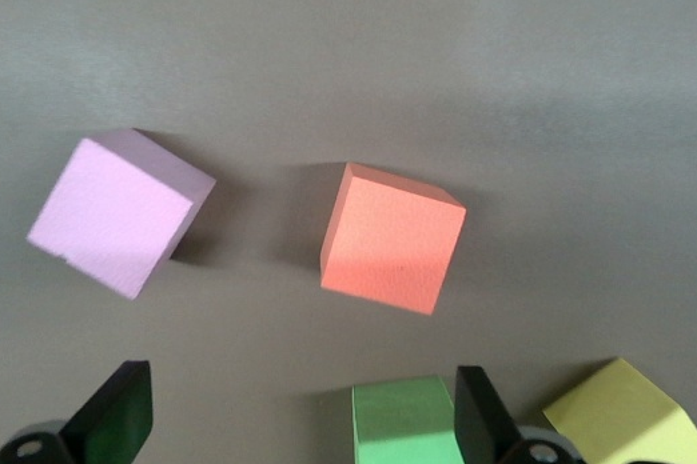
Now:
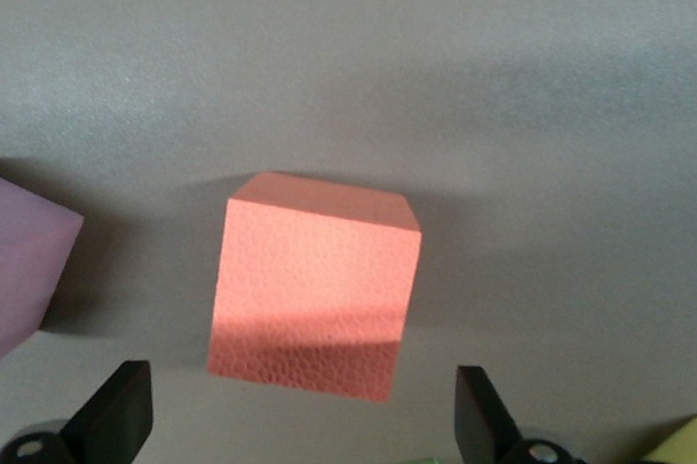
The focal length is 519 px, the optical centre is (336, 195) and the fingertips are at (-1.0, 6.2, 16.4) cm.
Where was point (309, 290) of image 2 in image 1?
[393, 238]
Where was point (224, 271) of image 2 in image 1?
[343, 221]
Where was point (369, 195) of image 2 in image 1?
[422, 185]
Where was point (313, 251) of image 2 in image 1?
[399, 214]
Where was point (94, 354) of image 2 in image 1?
[210, 278]
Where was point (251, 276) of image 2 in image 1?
[359, 226]
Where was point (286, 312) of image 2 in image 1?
[377, 251]
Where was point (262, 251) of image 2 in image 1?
[369, 210]
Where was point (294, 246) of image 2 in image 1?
[388, 209]
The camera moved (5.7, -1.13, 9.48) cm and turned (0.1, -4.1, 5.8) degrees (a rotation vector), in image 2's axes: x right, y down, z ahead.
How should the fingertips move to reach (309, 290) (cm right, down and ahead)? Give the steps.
In image 1: (393, 238)
Lens distortion: small
Corrected for the turn = (393, 238) rotated by (-0.1, 4.1, -5.8) degrees = (435, 231)
Shift in x = 435 - 309 = 126 px
Pixels from centre = 435 - 336 = 99 px
Depth = (focal length * move right - pixels from centre * move ahead) / shift = (519 * 5.7 - 99 * 9.48) / 126 = (2958.3 - 938.52) / 126 = 2019.78 / 126 = 16.0 cm
Right of the camera = (x - centre x) * depth / focal length = (309 - 336) * 16.0 / 519 = -0.8 cm
Down from the camera = (y - centre y) * depth / focal length = (290 - 195) * 16.0 / 519 = 2.9 cm
Offset = (right, down, depth) - fingertips = (-0.8, 2.9, 16.0) - (-1.0, 6.2, 16.4) = (0.2, -3.3, -0.4) cm
Would the fingertips close on that exact spot? no
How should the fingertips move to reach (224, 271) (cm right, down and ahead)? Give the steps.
In image 1: (343, 221)
Lens distortion: small
Corrected for the turn = (343, 221) rotated by (-0.1, 4.1, -5.8) degrees = (383, 219)
Shift in x = 383 - 224 = 159 px
Pixels from centre = 383 - 336 = 47 px
Depth = (focal length * move right - pixels from centre * move ahead) / shift = (519 * 5.7 - 47 * 9.48) / 159 = (2958.3 - 445.56) / 159 = 2512.74 / 159 = 15.8 cm
Right of the camera = (x - centre x) * depth / focal length = (224 - 336) * 15.8 / 519 = -3.4 cm
Down from the camera = (y - centre y) * depth / focal length = (271 - 195) * 15.8 / 519 = 2.3 cm
Offset = (right, down, depth) - fingertips = (-3.4, 2.3, 15.8) - (-1.0, 6.2, 16.4) = (-2.4, -3.9, -0.6) cm
Would the fingertips close on that exact spot? no
